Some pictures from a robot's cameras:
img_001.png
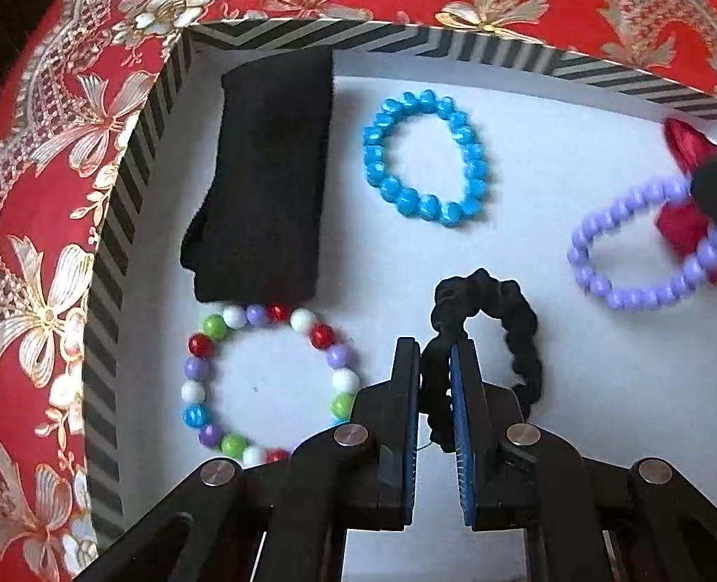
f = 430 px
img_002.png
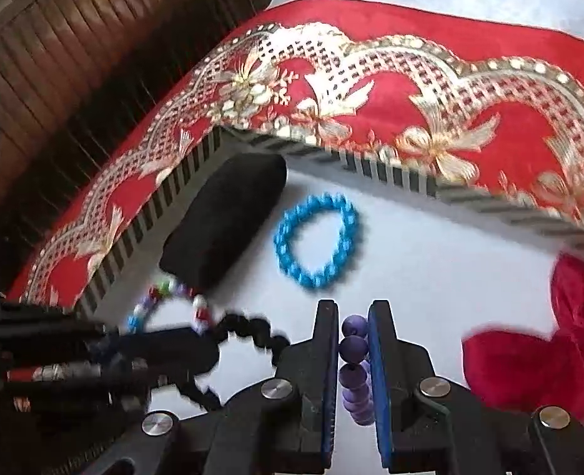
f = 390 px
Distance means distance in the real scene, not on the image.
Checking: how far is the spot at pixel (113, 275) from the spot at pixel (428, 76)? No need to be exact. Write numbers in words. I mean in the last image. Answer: Twenty-eight centimetres
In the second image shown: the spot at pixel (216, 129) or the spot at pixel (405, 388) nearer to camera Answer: The spot at pixel (405, 388)
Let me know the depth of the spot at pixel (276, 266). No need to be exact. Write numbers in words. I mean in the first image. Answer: Fifteen centimetres
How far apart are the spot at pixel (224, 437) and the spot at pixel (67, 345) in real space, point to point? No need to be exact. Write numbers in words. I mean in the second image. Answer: Twelve centimetres
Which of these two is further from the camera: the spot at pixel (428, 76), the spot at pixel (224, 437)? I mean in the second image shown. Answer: The spot at pixel (428, 76)
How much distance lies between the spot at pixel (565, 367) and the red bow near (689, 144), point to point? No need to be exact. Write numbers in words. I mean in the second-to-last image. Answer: Fifteen centimetres
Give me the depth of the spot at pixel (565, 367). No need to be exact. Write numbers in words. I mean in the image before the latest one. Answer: Sixteen centimetres
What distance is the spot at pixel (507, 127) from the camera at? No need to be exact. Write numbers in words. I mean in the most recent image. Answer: Twenty-three centimetres
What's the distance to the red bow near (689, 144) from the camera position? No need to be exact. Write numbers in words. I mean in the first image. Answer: Eighteen centimetres
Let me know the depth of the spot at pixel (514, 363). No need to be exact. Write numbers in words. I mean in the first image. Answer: Sixteen centimetres
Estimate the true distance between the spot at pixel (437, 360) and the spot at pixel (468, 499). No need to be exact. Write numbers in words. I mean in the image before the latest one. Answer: Five centimetres
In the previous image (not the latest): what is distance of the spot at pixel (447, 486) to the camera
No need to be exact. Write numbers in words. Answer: Fifteen centimetres
